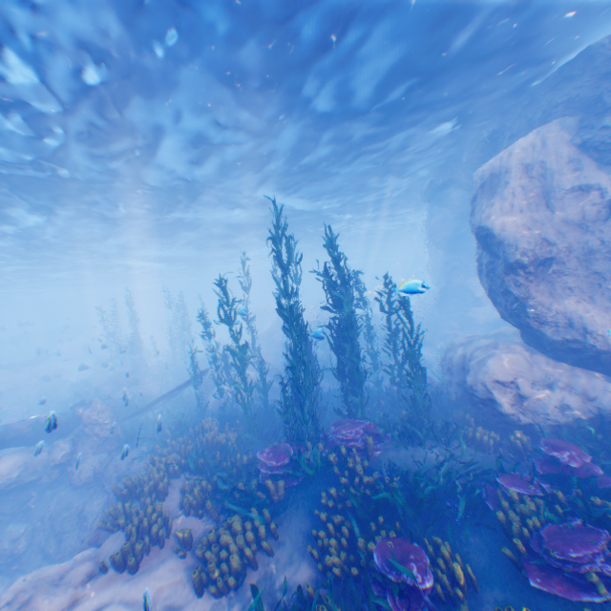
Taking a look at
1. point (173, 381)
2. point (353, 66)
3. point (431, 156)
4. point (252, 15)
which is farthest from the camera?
point (173, 381)

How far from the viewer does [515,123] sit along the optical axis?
1299 centimetres

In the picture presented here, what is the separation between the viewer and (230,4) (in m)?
7.06

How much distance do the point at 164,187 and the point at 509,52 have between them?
51.9 feet

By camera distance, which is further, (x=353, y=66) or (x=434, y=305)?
(x=434, y=305)

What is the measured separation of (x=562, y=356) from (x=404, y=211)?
78.0 ft

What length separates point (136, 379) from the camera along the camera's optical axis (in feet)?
73.0

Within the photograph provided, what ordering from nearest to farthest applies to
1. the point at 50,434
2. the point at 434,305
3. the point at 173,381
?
the point at 50,434 → the point at 173,381 → the point at 434,305

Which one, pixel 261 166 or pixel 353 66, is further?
pixel 261 166

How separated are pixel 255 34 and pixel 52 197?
14.2 meters

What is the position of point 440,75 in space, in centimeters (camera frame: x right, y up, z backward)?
(470, 799, -1063)

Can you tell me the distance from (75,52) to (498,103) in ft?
49.6

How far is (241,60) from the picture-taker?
8727 mm

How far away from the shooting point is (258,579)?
21.2 feet

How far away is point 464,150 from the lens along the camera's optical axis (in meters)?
16.6

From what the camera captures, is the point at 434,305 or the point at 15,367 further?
the point at 15,367

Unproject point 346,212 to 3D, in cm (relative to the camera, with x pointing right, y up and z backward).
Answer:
(363, 832, -2731)

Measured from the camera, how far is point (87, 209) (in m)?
18.0

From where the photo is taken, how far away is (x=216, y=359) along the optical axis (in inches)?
535

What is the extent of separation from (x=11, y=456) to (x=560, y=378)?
20.6 m

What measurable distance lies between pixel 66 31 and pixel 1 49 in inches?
69.3

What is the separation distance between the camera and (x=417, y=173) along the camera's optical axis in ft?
65.5

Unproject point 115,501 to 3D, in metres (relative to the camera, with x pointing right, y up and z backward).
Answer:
(-6.42, -6.64, -10.34)
